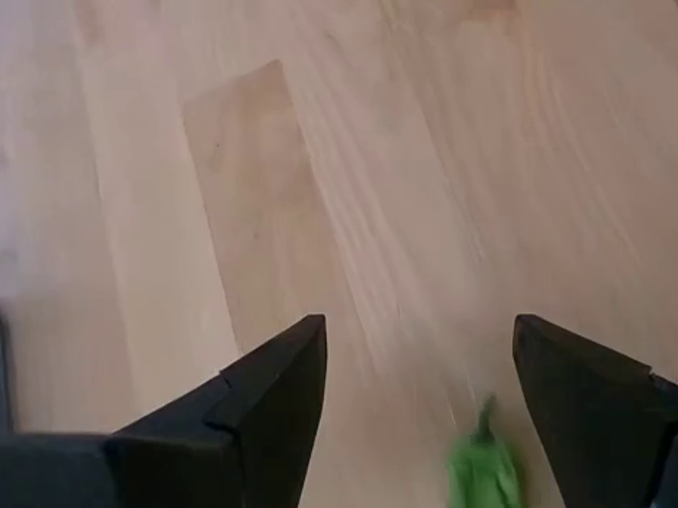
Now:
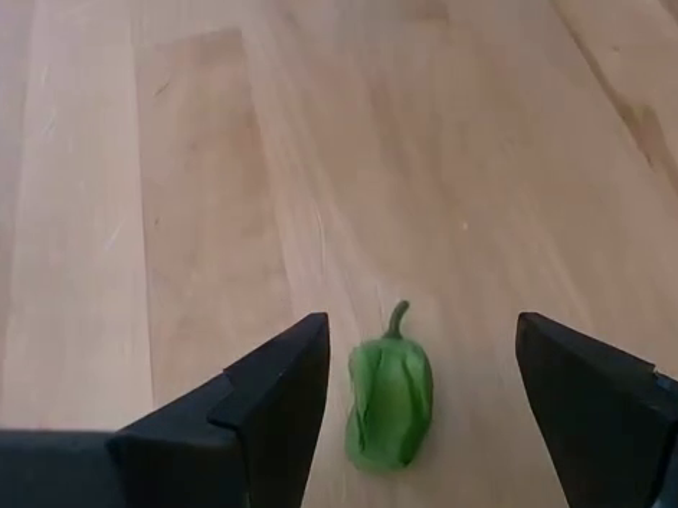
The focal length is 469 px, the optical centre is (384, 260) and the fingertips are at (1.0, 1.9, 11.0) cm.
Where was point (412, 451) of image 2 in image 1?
out of view
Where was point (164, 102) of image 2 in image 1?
[221, 165]
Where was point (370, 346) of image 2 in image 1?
[464, 461]
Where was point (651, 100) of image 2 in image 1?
out of view
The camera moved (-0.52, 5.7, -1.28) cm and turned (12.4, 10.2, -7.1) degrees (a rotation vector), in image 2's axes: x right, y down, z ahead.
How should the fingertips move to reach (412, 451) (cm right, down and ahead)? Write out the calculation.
In image 1: out of view, so can't triangulate
Depth by eye ~ 12.2 cm
Right of the camera = (x - centre x) * depth / focal length = (412 - 384) * 12.2 / 469 = 0.7 cm
Down from the camera = (y - centre y) * depth / focal length = (451 - 260) * 12.2 / 469 = 5.0 cm
Offset = (right, down, depth) - fingertips = (0.7, 5.0, 12.2) - (1.0, 1.9, 11.0) = (-0.3, 3.1, 1.2) cm
Between the fingers? no
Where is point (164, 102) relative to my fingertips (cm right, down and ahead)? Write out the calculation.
In image 1: (221, 165)
Lens distortion: small
Corrected for the turn = (221, 165) rotated by (-12.4, -10.2, 7.1) degrees = (134, 239)
Shift in y = 239 - 102 = 137 px
Pixels from centre = 239 - 260 = -21 px
Depth = (focal length * move down - pixels from centre * move ahead) / shift = (469 * 5.7 - (-21) * (-1.28)) / 137 = (2673.3 - 26.88) / 137 = 2646.42 / 137 = 19.3 cm
Right of the camera = (x - centre x) * depth / focal length = (164 - 384) * 19.3 / 469 = -9.1 cm
Down from the camera = (y - centre y) * depth / focal length = (102 - 260) * 19.3 / 469 = -6.5 cm
Offset = (right, down, depth) - fingertips = (-9.1, -6.5, 19.3) - (1.0, 1.9, 11.0) = (-10.1, -8.4, 8.3) cm
Between the fingers? no
